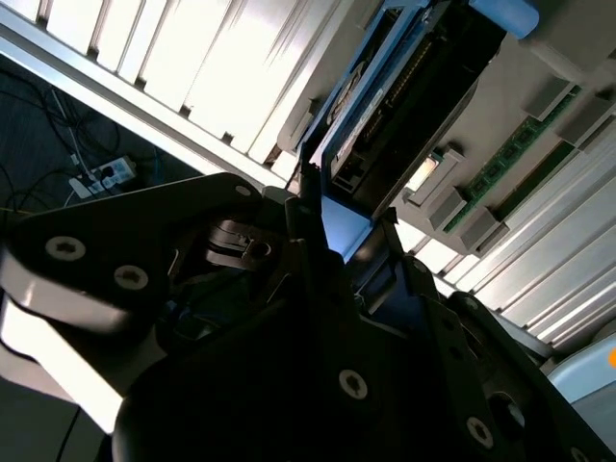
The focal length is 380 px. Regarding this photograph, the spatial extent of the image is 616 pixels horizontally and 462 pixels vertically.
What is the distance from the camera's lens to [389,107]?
0.424 ft

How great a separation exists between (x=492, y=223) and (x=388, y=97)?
0.223 m

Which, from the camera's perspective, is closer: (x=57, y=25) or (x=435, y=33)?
(x=435, y=33)

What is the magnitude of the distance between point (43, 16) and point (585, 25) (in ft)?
1.121

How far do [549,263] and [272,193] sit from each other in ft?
1.108

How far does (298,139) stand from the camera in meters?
0.302

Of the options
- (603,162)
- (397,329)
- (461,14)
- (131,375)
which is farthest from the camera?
(603,162)

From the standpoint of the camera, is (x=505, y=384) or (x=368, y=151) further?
(x=368, y=151)

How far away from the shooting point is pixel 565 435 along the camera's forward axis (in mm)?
83

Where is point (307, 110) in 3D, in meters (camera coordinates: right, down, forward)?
(0.001, -0.092, 0.295)

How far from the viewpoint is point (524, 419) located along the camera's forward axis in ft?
0.301

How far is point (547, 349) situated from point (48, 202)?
1481mm

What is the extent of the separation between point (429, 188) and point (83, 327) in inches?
11.29

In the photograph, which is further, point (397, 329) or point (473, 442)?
point (397, 329)

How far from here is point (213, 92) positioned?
0.985ft

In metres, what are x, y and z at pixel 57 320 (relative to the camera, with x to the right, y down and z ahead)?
(-0.043, 0.016, 0.065)

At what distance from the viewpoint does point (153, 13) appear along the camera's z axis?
0.274 m

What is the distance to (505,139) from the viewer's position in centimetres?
29.5

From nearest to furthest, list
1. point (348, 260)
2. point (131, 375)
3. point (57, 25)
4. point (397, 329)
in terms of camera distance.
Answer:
point (131, 375)
point (397, 329)
point (348, 260)
point (57, 25)

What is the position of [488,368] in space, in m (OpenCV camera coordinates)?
(0.050, 0.038, 0.103)

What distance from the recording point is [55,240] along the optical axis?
0.068 metres

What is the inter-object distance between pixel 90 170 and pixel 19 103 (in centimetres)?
27.2

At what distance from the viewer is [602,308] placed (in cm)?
38.1
